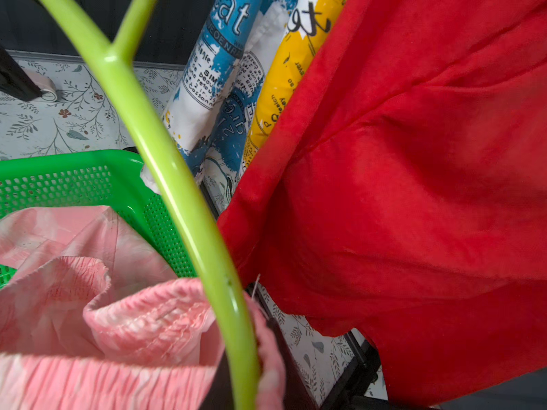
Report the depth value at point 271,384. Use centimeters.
Point 271,384 appears at a camera distance of 6.3 cm.
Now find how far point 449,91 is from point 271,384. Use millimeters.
From point 271,384 to point 449,91 it is 137 mm.
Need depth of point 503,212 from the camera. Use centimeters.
The distance between the lens and point 503,212 is 18.1 cm.
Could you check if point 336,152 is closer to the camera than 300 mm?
Yes
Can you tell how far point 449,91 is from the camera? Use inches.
The camera sees point 449,91 at a depth of 4.5 in.
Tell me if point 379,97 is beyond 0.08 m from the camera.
Yes
